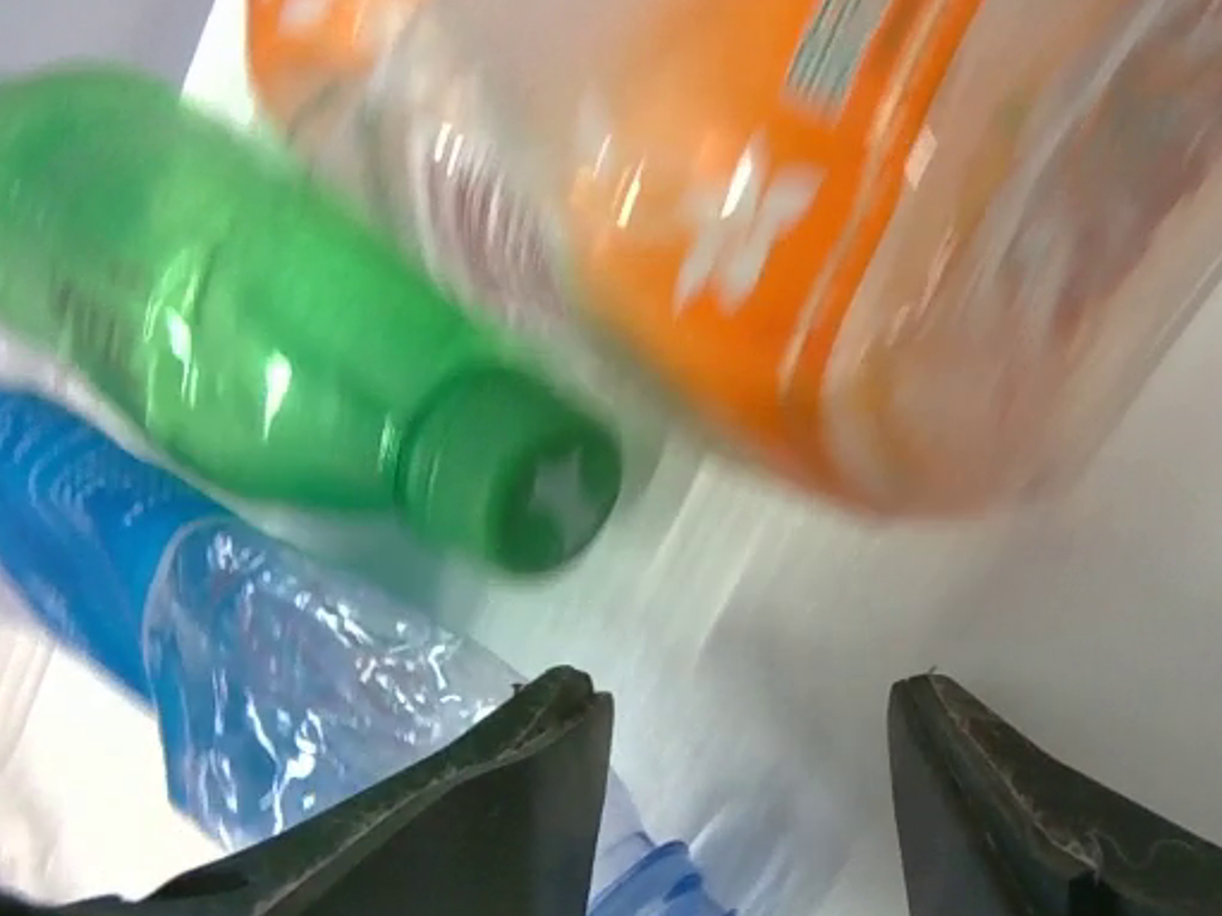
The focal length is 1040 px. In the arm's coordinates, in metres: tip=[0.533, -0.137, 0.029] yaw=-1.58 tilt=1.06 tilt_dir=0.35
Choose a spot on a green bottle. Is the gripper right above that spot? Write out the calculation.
Green bottle: pixel (151, 247)
Going straight down, the gripper lands at: (810, 686)
Error right in the picture ≈ -0.090 m
Error up in the picture ≈ 0.071 m
Picture right, in the arm's axes = (cos(yaw), sin(yaw)) = (cos(-1.58), sin(-1.58)) = (-0.009, -1.000)
Picture up, in the arm's axes = (-sin(yaw), cos(yaw)) = (1.000, -0.009)
Move = error right × picture right + error up × picture up = -0.090 × (-0.009, -1.000) + 0.071 × (1.000, -0.009) = (0.072, 0.089) m
Target = tip + move = (0.533, -0.137) + (0.072, 0.089) = (0.605, -0.048) m
Distance to move = √(0.072² + 0.089²) = 0.114 m
Lined up (within 0.02 m)? 0.114 ≥ 0.02, so no
